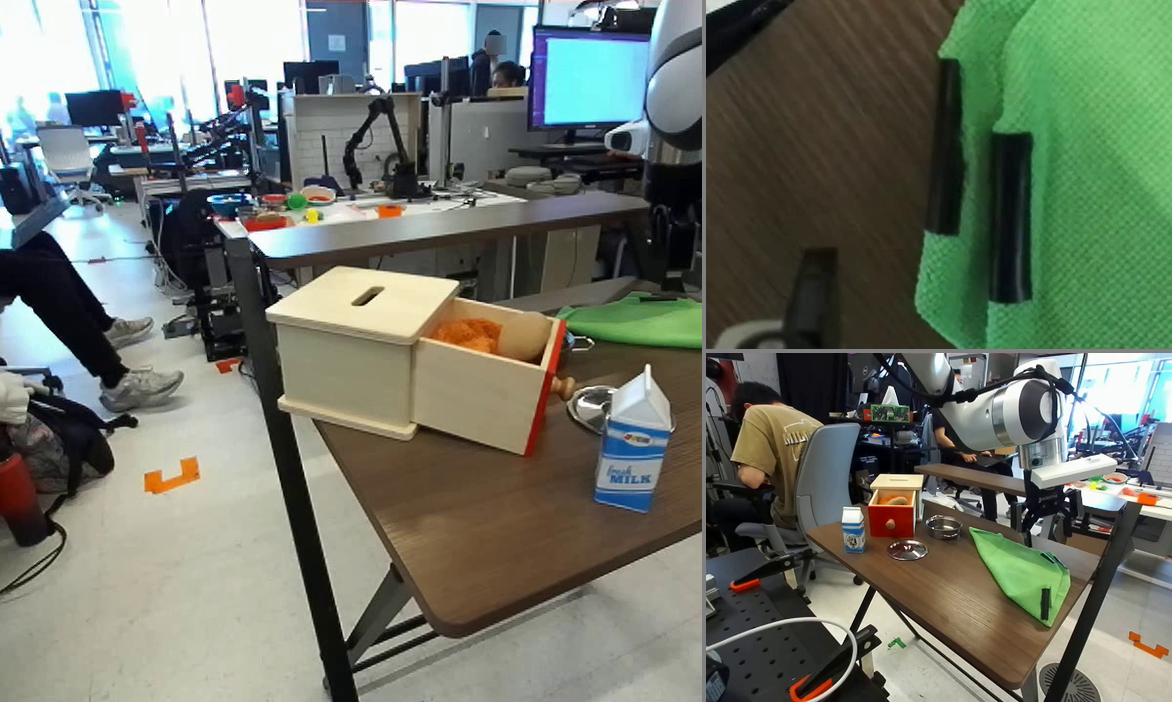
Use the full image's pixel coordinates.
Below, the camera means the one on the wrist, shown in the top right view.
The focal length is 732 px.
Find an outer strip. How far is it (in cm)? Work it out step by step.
Pixel: (945, 147)
Edges: (941, 235), (956, 61)
Size in pixels = √((956 - 941)² + (235 - 61)²) = 175 px
Physical size ≈ 4.8 cm
Depth = focal length × physical size / size in pixels = 732 × 4.8 / 175 = 20.1 cm
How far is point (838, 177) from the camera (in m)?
0.22
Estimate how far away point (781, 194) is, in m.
0.22
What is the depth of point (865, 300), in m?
0.22
